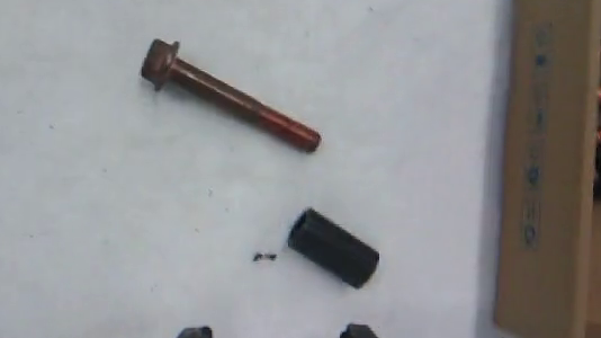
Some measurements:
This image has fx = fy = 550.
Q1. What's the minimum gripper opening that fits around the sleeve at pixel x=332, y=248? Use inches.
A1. 0.7

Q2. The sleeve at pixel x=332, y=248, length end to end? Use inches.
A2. 1.5

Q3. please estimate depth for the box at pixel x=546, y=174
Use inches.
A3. 8.2

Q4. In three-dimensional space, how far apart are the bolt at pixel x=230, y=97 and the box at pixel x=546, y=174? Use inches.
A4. 4.8

